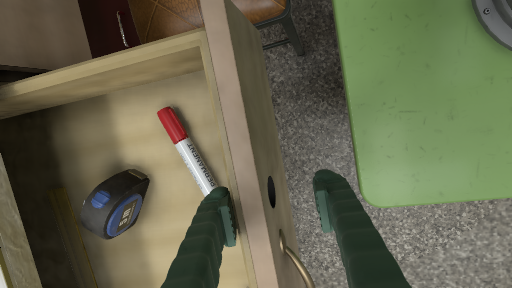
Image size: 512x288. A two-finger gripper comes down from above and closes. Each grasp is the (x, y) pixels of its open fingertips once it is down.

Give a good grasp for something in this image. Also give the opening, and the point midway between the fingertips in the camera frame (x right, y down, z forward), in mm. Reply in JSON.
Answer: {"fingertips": [[88, 187], [144, 225]], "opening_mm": 83, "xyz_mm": [-164, 72, 308]}

